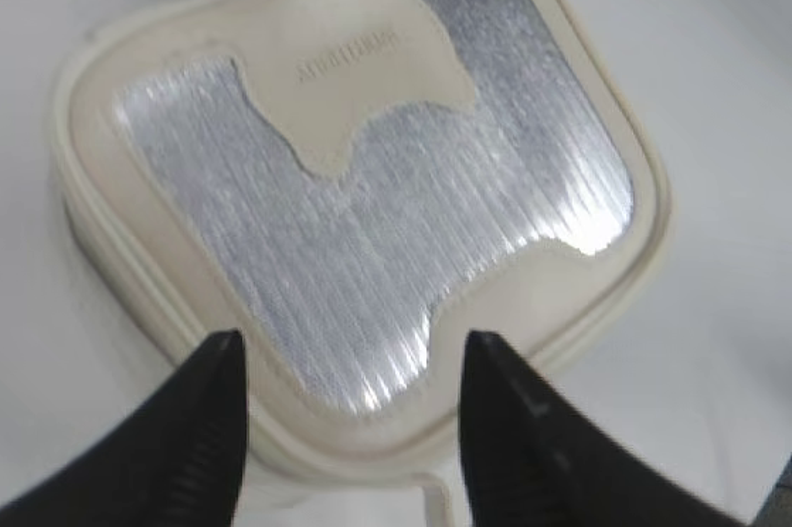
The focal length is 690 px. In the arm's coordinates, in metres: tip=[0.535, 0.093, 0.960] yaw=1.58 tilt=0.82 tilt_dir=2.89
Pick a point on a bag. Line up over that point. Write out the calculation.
Bag: at (354, 199)
Going straight down, the gripper lands at: (284, 413)
Error right in the image ≈ 0.020 m
Error up in the image ≈ 0.061 m
Image right, in the arm's axes = (cos(yaw), sin(yaw)) = (cos(1.58), sin(1.58)) = (-0.009, 1.000)
Image up, in the arm's axes = (-sin(yaw), cos(yaw)) = (-1.000, -0.009)
Move = error right × image right + error up × image up = 0.020 × (-0.009, 1.000) + 0.061 × (-1.000, -0.009) = (-0.061, 0.019) m
Goal = tip + move = (0.535, 0.093) + (-0.061, 0.019) = (0.474, 0.112) m
Distance to move = √((-0.061)² + 0.019²) = 0.064 m
Already lined up (within 0.02 m)? 0.064 ≥ 0.02, so no
